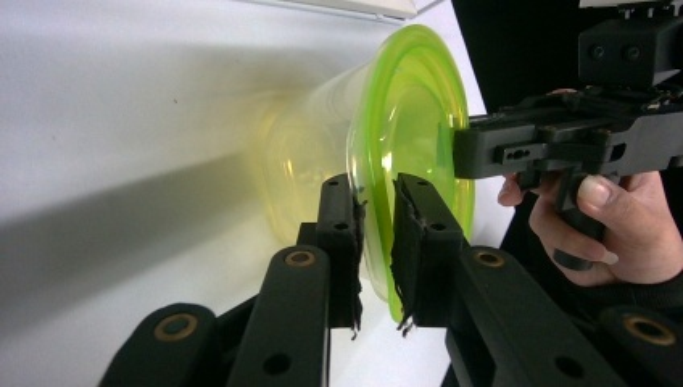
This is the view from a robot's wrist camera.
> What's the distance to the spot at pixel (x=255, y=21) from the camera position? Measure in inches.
6.6 in
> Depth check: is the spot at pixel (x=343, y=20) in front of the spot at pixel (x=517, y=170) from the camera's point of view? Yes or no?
No
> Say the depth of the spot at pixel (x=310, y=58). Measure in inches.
7.7 in
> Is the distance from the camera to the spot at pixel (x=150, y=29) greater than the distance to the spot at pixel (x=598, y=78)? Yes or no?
No
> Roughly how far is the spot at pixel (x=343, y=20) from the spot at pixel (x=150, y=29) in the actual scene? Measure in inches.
5.5 in
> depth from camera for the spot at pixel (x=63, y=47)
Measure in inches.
4.0 in
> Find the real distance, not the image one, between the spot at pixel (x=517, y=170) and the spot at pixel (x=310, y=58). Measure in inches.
4.9 in
